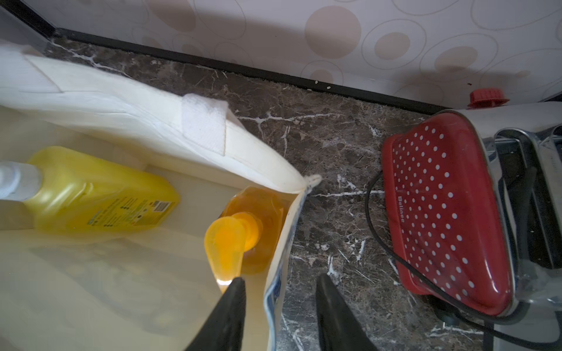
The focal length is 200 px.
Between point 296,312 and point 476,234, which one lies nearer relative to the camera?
point 476,234

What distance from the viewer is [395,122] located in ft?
1.419

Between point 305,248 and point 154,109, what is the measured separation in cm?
33.8

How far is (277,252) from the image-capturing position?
12.5 centimetres

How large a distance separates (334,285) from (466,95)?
0.530 metres

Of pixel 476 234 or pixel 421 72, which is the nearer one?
pixel 476 234

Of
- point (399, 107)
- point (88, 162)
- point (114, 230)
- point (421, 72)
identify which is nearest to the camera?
point (88, 162)

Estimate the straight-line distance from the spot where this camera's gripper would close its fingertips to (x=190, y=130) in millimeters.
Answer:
114

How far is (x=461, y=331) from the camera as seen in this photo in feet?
1.166

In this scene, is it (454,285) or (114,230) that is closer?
(454,285)

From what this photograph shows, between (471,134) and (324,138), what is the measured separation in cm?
24.2

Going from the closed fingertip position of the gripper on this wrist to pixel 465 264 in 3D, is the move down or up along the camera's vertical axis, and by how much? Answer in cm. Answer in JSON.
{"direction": "down", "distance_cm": 4.7}

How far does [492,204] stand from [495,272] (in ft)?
0.218

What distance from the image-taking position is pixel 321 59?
429mm

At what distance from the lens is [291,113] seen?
1.471 feet

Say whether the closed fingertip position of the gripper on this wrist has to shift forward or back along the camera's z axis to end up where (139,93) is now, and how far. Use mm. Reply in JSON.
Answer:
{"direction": "forward", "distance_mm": 59}

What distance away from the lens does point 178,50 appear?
51.0 cm

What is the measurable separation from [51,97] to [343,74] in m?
0.469

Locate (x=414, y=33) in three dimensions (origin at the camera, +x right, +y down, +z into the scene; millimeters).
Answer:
(225, -220, 328)

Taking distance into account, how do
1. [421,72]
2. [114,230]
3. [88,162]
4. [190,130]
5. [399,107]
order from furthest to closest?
[399,107] → [421,72] → [114,230] → [88,162] → [190,130]

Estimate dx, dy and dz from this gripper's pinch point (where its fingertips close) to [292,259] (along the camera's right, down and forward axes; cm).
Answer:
(2.5, 10.8, 29.7)

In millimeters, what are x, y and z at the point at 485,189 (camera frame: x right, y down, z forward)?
(223, 16, 213)

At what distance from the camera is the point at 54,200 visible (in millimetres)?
216

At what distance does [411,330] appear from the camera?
360 mm

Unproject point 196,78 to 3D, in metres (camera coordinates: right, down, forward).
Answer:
(-0.202, -0.216, 0.476)

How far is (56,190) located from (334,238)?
1.345ft

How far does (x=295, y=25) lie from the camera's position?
371 mm
